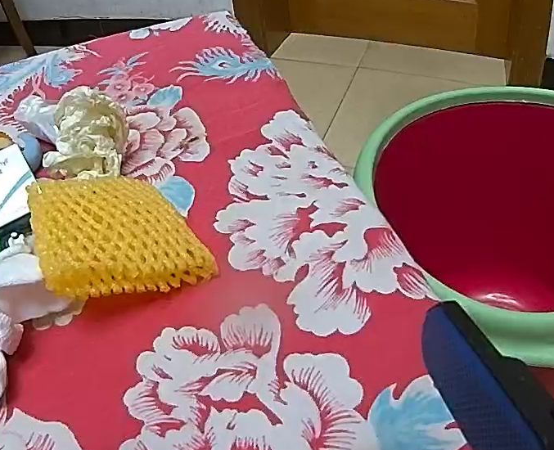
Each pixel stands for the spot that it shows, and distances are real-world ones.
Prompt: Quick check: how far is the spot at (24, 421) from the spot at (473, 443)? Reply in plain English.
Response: Straight-line distance, the spot at (24, 421) to the spot at (473, 443): 0.190 m.

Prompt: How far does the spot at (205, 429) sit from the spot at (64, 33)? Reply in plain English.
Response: The spot at (64, 33) and the spot at (205, 429) are 2.020 m apart.

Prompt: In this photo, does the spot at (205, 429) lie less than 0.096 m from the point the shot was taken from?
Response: no

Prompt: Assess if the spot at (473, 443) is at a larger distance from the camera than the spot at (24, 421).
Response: no

